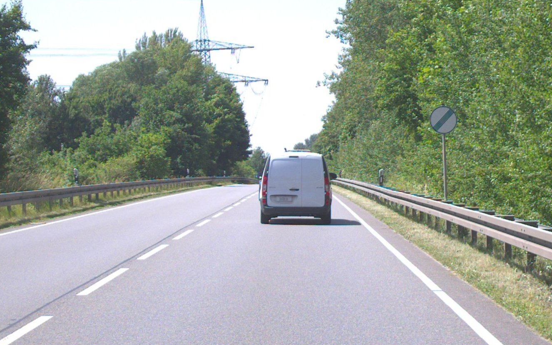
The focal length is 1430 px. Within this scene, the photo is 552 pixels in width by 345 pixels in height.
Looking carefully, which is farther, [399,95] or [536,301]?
[399,95]

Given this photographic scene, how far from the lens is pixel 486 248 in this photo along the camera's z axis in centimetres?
2312

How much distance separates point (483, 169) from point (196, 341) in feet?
73.3

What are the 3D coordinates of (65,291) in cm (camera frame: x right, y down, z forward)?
(-239, 135, 1629)

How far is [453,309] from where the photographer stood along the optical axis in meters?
14.7

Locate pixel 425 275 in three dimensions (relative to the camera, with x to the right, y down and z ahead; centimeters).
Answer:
(198, 136, 1890)

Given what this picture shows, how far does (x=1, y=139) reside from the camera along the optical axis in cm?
5176

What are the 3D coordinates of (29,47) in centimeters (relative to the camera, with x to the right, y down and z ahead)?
(-887, -447, 5162)

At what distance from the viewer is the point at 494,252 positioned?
22363 mm

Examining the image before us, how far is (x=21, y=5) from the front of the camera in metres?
52.1

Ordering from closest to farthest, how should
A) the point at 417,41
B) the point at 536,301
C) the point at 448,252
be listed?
the point at 536,301
the point at 448,252
the point at 417,41

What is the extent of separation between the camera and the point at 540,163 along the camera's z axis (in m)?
25.9

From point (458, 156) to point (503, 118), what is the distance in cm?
789

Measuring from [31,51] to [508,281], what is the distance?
120ft

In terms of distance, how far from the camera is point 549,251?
15618mm

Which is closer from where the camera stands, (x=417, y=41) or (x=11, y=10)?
(x=11, y=10)

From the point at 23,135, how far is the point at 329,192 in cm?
2355

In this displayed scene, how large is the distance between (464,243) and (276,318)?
39.1ft

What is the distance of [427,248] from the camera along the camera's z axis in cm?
2504

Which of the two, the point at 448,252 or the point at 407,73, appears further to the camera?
the point at 407,73

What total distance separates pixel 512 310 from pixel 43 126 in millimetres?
48288

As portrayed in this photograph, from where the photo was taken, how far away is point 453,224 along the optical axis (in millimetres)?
28515

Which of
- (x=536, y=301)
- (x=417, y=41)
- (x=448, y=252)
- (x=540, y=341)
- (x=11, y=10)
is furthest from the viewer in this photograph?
(x=417, y=41)
